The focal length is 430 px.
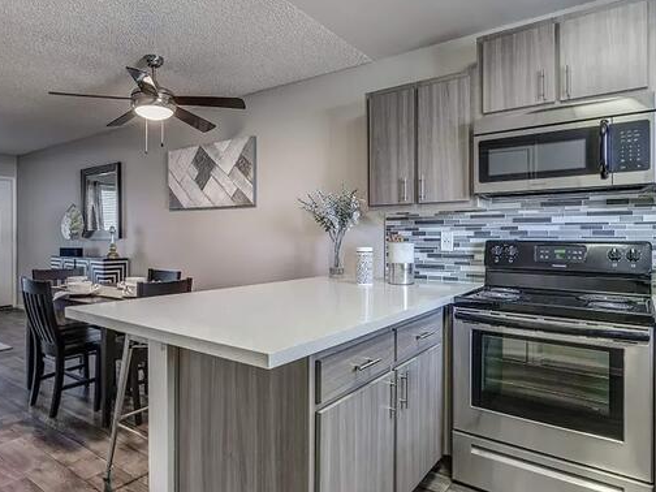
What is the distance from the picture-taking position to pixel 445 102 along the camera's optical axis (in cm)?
240

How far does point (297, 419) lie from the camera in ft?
4.19

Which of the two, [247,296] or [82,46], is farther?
[82,46]

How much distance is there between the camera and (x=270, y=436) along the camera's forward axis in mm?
1342

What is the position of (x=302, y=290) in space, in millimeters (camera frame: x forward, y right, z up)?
(2260, -134, -235)

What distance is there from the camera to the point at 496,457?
78.7 inches

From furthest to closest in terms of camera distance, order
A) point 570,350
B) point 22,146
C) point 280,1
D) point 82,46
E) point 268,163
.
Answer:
point 22,146
point 268,163
point 82,46
point 280,1
point 570,350

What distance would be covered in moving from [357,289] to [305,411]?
110 cm

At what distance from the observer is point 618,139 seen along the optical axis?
190 cm

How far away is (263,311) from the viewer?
5.29ft

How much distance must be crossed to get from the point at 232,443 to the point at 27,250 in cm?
677

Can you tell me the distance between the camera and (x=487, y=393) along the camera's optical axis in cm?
203

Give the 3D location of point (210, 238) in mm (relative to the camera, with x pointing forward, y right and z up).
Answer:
(4087, -1121, 68)

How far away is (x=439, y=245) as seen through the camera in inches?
109

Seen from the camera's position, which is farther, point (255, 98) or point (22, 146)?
point (22, 146)

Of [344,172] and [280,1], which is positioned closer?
[280,1]

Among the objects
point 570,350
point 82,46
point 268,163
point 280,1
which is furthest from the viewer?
point 268,163

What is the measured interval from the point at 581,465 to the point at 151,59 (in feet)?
11.0

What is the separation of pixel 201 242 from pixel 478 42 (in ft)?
9.70

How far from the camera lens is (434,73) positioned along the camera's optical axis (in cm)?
282

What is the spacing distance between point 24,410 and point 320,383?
8.90ft

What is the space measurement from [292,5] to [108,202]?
373cm

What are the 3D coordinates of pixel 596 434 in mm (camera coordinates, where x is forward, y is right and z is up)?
(1773, 1090, -763)
